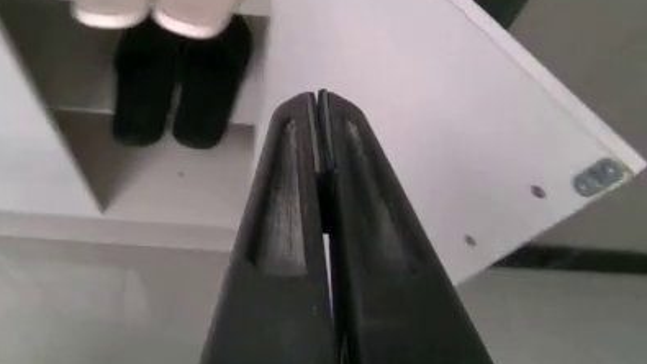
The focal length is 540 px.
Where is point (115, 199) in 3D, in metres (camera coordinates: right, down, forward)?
(-0.373, 0.030, 0.935)

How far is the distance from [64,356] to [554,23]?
0.964 m

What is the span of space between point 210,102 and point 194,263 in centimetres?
42.7

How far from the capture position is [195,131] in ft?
2.483

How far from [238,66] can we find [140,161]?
350 millimetres

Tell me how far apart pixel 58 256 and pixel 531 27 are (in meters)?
0.945

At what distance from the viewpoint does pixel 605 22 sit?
1.510 feet

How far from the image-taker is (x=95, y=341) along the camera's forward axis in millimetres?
992

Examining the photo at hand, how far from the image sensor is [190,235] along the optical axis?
1.055 meters

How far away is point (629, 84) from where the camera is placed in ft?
1.781

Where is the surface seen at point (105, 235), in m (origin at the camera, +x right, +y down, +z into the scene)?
(-0.437, 0.106, 1.047)

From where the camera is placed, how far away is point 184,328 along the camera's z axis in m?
1.021

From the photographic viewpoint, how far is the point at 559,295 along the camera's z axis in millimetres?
1149

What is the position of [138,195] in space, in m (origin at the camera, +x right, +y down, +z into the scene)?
(-0.340, 0.025, 0.960)

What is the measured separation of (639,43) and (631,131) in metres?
0.164

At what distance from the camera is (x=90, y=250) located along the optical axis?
40.95 inches

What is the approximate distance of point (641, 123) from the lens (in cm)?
61.2
